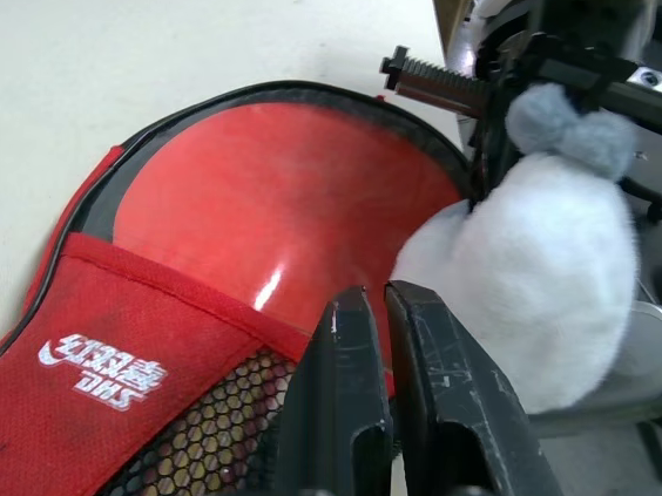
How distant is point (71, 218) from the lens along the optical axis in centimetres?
16.3

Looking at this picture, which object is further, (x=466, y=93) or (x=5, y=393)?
(x=466, y=93)

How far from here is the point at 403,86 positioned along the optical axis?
17.5 cm

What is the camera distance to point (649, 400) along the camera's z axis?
26.3 cm

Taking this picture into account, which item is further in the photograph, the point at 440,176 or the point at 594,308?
the point at 440,176

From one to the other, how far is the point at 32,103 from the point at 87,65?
41 mm

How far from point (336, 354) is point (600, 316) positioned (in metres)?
0.071

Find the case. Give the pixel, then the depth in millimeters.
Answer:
(191, 350), 137 millimeters

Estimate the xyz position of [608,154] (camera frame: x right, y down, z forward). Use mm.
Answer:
(69, -23, 113)

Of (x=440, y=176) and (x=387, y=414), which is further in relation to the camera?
(x=440, y=176)

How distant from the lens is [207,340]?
14.0 cm

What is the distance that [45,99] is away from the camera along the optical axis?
217 millimetres

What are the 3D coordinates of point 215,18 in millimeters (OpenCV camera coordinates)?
(-76, -152, 300)

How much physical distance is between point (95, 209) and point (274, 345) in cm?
8.6

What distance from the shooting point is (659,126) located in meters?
0.133

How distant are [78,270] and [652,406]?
0.311m

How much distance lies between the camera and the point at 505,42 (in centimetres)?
16.2

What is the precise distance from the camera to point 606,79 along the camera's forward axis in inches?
5.10
